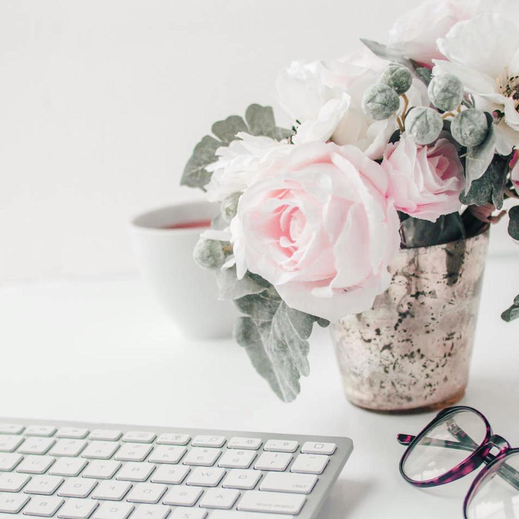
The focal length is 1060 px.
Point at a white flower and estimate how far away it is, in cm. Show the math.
Pixel: (240, 163)
Edge pixels: (207, 191), (273, 139)
Size in the image = sqrt((273 - 207)^2 + (191 - 139)^2) = 84 px
Actual size: about 4.4 cm
Depth = focal length * actual size / size in the image = 1060 * 4.4 / 84 = 55.5 cm
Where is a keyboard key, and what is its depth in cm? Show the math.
Pixel: (271, 502)
Edge pixels: (240, 501), (304, 503)
Size in the image = sqrt((304 - 240)^2 + (503 - 501)^2) = 64 px
Actual size: about 3.1 cm
Depth = focal length * actual size / size in the image = 1060 * 3.1 / 64 = 51.3 cm
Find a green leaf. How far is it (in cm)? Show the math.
Pixel: (275, 340)
Edge pixels: (257, 294), (295, 397)
Size in the image = sqrt((295 - 257)^2 + (397 - 294)^2) = 110 px
Actual size: about 6.0 cm
Depth = focal length * actual size / size in the image = 1060 * 6.0 / 110 = 57.8 cm
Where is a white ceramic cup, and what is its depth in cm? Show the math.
Pixel: (180, 270)
Edge pixels: (155, 209), (210, 338)
Size in the image = sqrt((210 - 155)^2 + (338 - 209)^2) = 140 px
Actual size: about 9.9 cm
Depth = focal length * actual size / size in the image = 1060 * 9.9 / 140 = 75.0 cm
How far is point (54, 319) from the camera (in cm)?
88.7
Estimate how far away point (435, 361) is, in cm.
59.4
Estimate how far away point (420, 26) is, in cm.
54.8
